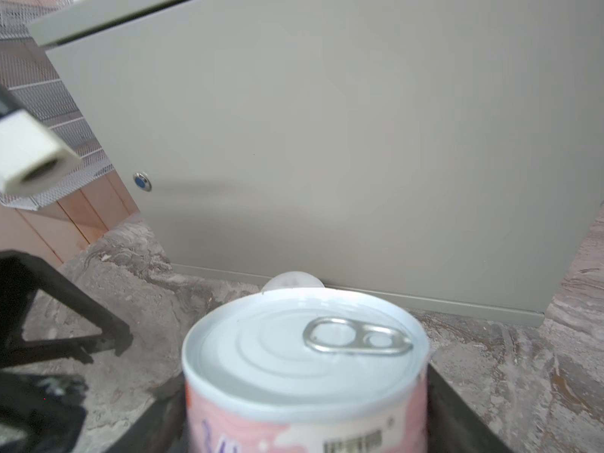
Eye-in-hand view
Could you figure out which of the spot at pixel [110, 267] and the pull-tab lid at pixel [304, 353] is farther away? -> The spot at pixel [110, 267], by depth.
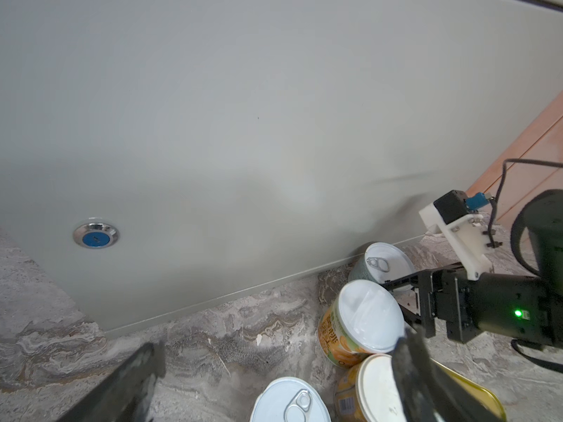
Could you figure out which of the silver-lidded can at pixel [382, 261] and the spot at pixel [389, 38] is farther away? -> The silver-lidded can at pixel [382, 261], by depth.
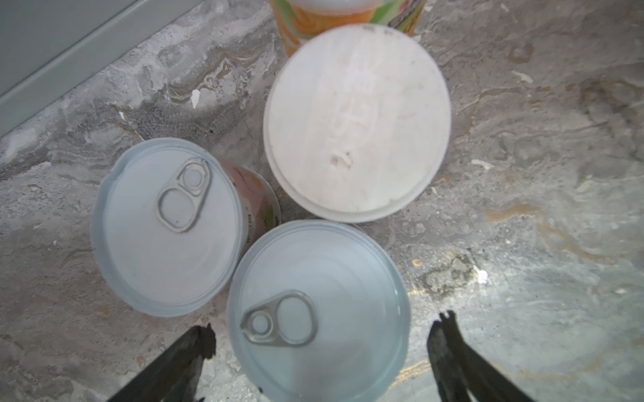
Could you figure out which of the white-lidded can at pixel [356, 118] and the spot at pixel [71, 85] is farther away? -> The spot at pixel [71, 85], by depth.
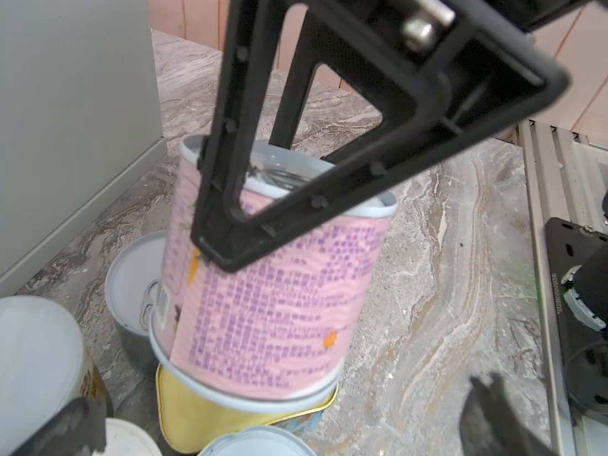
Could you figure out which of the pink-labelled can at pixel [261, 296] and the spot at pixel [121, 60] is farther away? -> The spot at pixel [121, 60], by depth.
